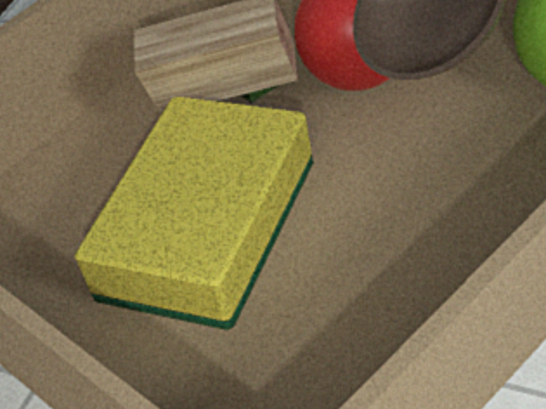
In this photo, of the point at (78, 116) and the sponge at pixel (198, 212), the one closer to the camera is the sponge at pixel (198, 212).
In this photo, of the point at (489, 378) and the bowl at pixel (430, 2), the one closer to the camera is the point at (489, 378).
In this photo, of the point at (486, 234) and the point at (47, 359), the one closer to the camera is the point at (47, 359).
Looking through the camera, the point at (73, 330) is about 50.5 centimeters away.
From the lens, the point at (394, 200) is about 53.2 centimeters away.
